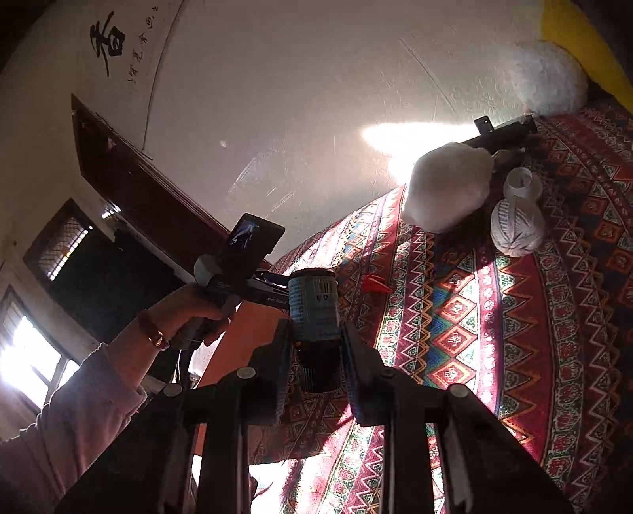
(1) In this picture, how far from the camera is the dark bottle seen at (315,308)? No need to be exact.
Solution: It's 12 cm away.
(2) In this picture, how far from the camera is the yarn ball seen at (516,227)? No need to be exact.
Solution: It's 17 cm away.
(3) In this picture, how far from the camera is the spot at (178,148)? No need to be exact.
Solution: It's 77 cm away.
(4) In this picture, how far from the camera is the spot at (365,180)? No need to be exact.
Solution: It's 63 cm away.
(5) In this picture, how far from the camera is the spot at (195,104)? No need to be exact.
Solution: It's 59 cm away.
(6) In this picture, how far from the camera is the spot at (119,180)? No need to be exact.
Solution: It's 142 cm away.
